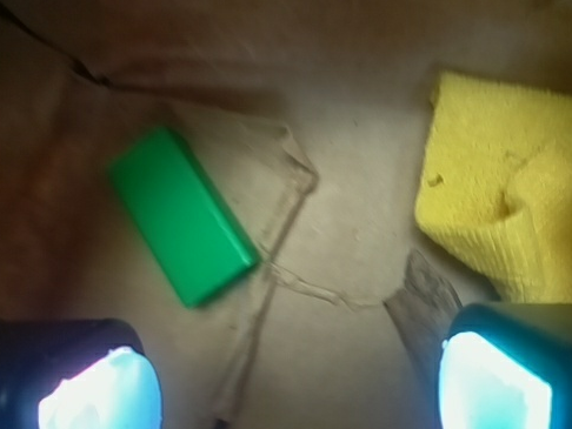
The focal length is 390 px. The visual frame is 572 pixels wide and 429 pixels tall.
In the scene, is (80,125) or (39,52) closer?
(39,52)

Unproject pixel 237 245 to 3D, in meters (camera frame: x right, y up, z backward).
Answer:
(-0.016, -0.010, -0.127)

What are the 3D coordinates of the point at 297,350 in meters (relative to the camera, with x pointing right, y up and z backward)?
(0.004, -0.047, -0.135)

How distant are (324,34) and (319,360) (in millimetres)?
112

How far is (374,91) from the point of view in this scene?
0.139 metres

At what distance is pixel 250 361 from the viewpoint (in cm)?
13.5

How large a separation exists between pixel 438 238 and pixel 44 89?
0.137 metres

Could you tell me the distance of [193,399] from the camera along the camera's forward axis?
0.136 metres

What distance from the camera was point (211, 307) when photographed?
13.8 cm

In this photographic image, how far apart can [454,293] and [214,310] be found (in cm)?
8.1

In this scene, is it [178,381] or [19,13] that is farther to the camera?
[178,381]

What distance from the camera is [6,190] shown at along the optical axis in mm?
131

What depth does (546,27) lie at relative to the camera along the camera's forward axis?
0.106 metres

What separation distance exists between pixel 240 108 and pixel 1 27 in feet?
0.263

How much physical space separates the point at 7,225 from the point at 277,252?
0.327 ft

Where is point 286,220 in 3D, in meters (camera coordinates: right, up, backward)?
(0.000, -0.002, -0.139)

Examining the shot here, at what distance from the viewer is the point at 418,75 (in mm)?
133

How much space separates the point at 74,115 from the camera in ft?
0.477

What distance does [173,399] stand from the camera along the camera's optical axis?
0.136 metres

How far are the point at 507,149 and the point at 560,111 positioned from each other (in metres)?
0.021
